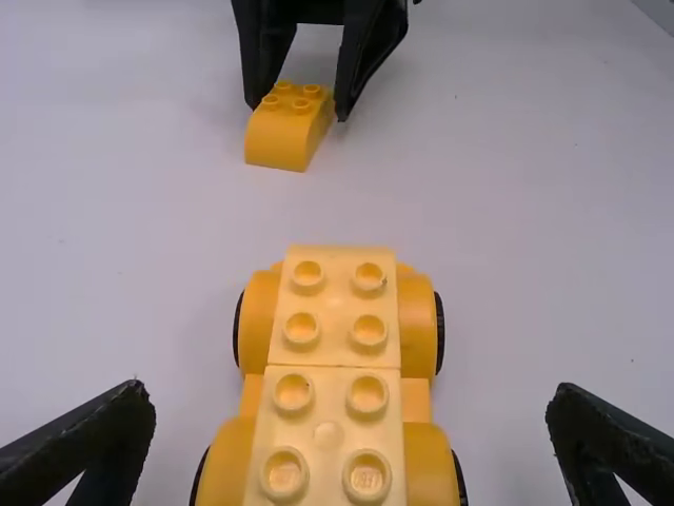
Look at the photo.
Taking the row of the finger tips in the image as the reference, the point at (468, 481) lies below it.
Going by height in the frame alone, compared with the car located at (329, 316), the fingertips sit lower.
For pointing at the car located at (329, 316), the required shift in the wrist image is up.
